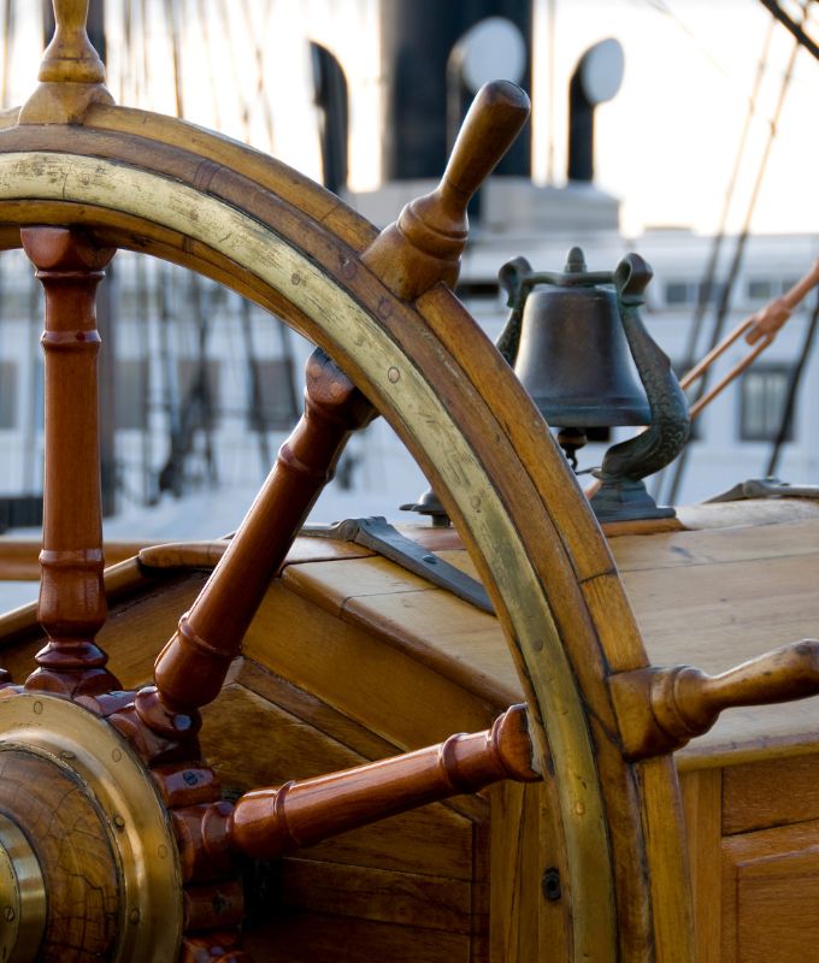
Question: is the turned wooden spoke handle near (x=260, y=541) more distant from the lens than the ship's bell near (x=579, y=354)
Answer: no

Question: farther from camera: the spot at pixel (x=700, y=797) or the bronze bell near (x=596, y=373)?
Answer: The bronze bell near (x=596, y=373), it's more distant.

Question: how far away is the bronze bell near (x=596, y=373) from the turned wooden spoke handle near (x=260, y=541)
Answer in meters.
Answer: Best guess: 0.964 meters.

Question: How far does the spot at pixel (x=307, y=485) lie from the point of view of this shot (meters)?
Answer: Roughly 2.220 meters from the viewpoint.

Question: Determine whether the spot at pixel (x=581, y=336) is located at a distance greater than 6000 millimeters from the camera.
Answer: no

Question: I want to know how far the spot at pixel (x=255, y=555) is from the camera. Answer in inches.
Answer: Its depth is about 88.1 inches.

